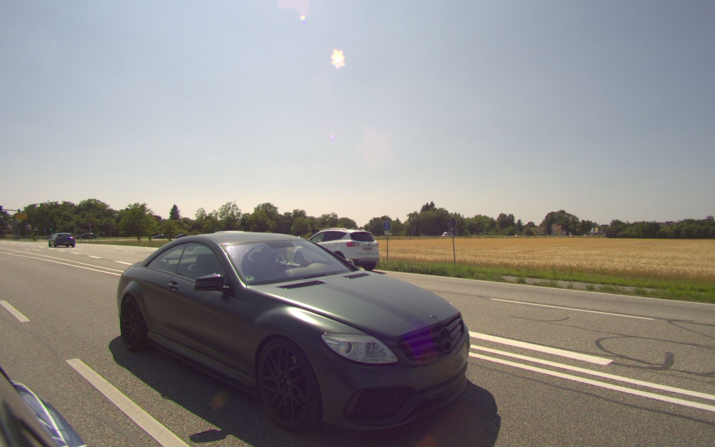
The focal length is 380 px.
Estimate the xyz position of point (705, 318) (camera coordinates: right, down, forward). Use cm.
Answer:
(622, 165, 695)

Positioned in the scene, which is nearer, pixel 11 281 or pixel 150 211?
pixel 11 281

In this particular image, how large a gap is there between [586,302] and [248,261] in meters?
7.48

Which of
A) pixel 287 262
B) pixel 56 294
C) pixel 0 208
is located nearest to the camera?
pixel 287 262

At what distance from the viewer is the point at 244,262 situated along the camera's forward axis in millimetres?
5248

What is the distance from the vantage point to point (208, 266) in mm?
5557

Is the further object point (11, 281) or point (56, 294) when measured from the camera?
point (11, 281)

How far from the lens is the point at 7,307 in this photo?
7.61 metres

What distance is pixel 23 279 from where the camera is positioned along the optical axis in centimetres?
1252

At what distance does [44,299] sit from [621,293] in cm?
1470

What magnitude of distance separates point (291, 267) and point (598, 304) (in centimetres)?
690

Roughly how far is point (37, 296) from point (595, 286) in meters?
16.7

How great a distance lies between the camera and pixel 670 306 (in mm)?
8478

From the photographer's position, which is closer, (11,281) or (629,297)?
(629,297)

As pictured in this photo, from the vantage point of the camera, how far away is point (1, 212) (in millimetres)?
77179

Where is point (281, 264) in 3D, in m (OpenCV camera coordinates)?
(-1.07, 0.55, 5.31)

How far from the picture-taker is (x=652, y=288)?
43.0ft

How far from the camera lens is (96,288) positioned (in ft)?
32.9

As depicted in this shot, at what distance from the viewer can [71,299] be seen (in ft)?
27.4

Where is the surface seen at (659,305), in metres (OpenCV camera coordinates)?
(6.54, 1.72, 8.42)

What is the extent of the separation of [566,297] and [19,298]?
509 inches

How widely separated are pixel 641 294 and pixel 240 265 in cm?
1113

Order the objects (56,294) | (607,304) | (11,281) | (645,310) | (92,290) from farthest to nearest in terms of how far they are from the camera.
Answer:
1. (11,281)
2. (92,290)
3. (56,294)
4. (607,304)
5. (645,310)
